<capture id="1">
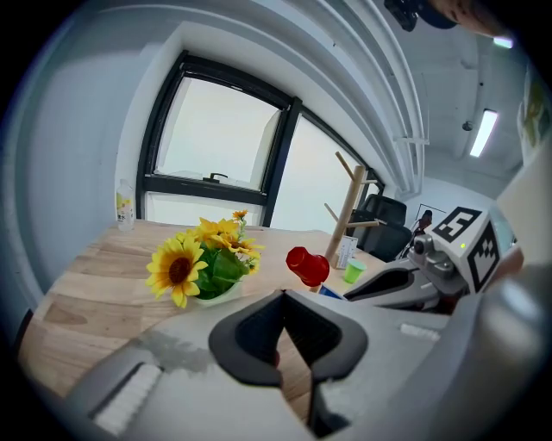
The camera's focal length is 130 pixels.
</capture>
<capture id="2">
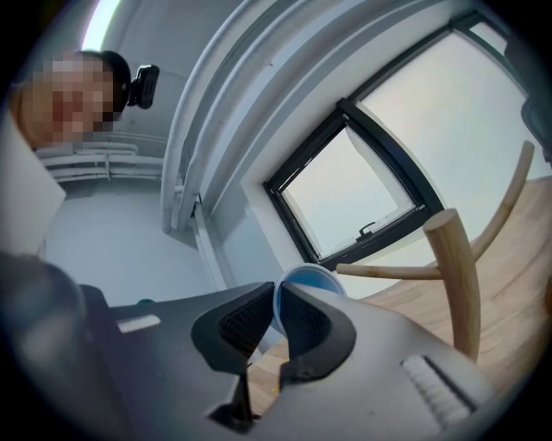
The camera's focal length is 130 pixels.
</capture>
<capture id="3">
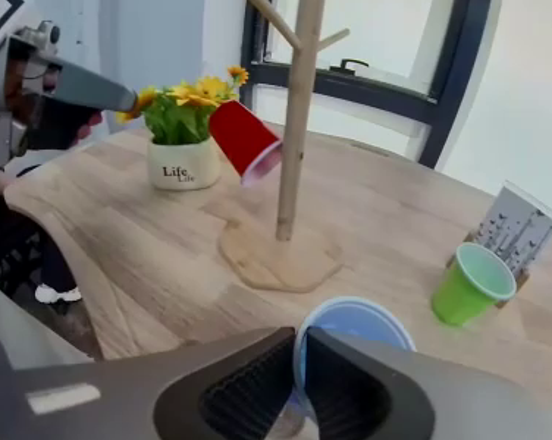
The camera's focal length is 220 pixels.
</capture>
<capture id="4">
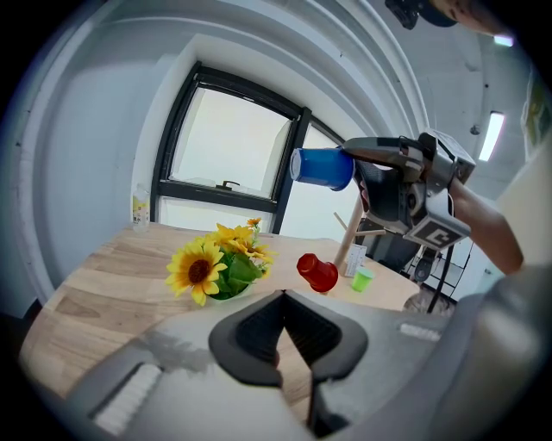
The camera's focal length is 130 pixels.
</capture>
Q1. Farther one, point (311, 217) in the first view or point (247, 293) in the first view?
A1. point (311, 217) in the first view

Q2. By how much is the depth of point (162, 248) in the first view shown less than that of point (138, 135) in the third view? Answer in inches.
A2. 17.3

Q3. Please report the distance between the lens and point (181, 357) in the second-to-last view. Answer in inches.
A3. 2.8

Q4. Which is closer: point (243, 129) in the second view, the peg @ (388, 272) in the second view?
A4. peg @ (388, 272) in the second view

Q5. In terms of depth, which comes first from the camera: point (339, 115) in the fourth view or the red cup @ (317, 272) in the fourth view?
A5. red cup @ (317, 272) in the fourth view

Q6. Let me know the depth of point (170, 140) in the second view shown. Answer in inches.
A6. 24.7

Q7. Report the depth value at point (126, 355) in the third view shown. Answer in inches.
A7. 6.4

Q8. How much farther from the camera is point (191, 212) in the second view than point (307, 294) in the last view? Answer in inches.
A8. 46.6

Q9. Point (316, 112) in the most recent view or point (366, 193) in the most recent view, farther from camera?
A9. point (316, 112) in the most recent view

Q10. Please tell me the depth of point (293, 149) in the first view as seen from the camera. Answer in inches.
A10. 41.9

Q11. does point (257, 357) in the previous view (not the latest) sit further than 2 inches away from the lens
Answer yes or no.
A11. yes

